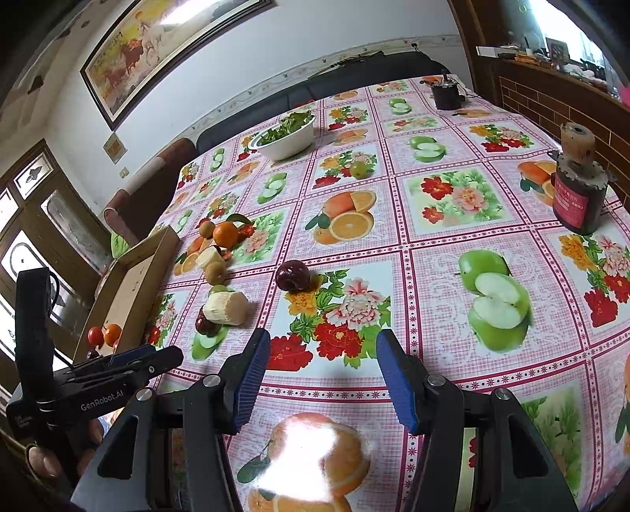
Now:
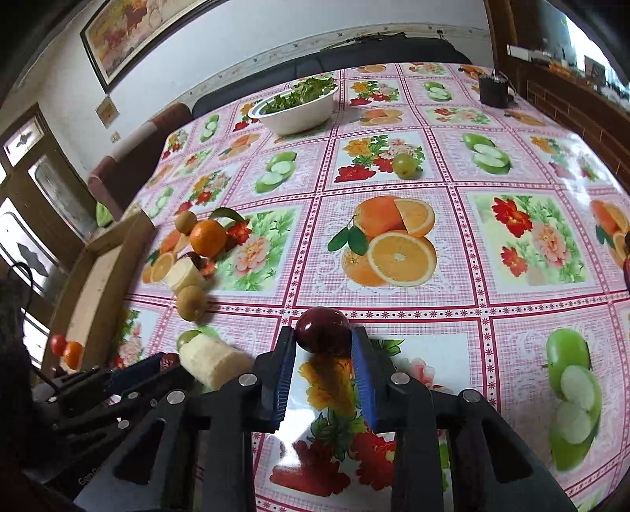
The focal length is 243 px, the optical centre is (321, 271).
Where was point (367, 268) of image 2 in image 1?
[328, 235]
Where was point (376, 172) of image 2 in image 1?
[341, 178]
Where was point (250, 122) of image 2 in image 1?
[250, 153]
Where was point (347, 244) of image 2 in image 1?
[317, 224]
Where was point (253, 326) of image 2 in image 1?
[257, 279]
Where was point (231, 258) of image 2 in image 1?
[242, 246]
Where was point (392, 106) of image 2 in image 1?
[361, 126]
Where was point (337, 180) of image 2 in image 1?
[314, 187]
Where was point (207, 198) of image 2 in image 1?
[222, 213]
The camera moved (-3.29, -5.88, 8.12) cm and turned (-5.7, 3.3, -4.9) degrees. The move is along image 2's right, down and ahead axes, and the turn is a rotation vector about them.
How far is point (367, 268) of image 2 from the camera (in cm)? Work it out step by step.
Same point in image 1: (328, 235)
Lens distortion: small
With the camera's turn undone = (328, 235) rotated by (5.7, -3.3, 4.9) degrees = (318, 210)
Parallax in y = 210 - 268 = -58 px
Pixels from centre = 210 - 271 = -61 px
Depth = (focal length · move down - pixels from centre · move ahead) / parallax = (243 · (-5.88) - (-61) · 8.12) / (-58) = (-1428.84 - (-495.32)) / (-58) = -933.52 / (-58) = 16.1 cm
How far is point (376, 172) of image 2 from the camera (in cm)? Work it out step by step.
Same point in image 1: (341, 178)
Lens distortion: too large to triangulate
Depth ≈ 22.1 cm
